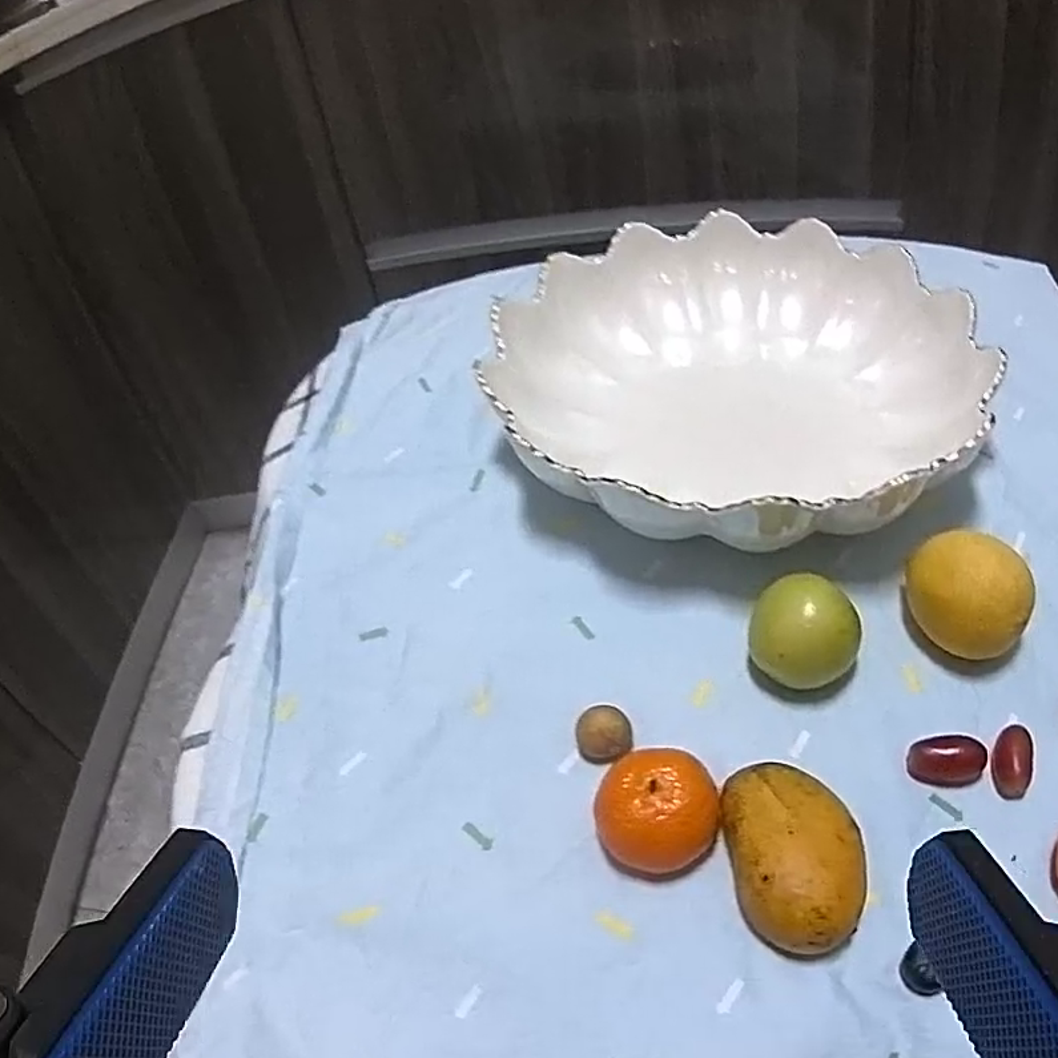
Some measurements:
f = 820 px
Sliding the green apple over to the tangerine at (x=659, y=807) would move it in the image in this vertical direction: down.
With the mango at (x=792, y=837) as the reference, the light blue cloth at (x=474, y=1041) lies to the left in the picture.
In the image, the tangerine is, relative to the light blue cloth at (x=474, y=1041), on the right.
Carrying the green apple to the light blue cloth at (x=474, y=1041) means a horizontal move to the left in the frame.
The green apple is the target; the vertical direction the mango needs to travel in the image is up.
Vertical direction in the photo, the light blue cloth at (x=474, y=1041) to the green apple: up.
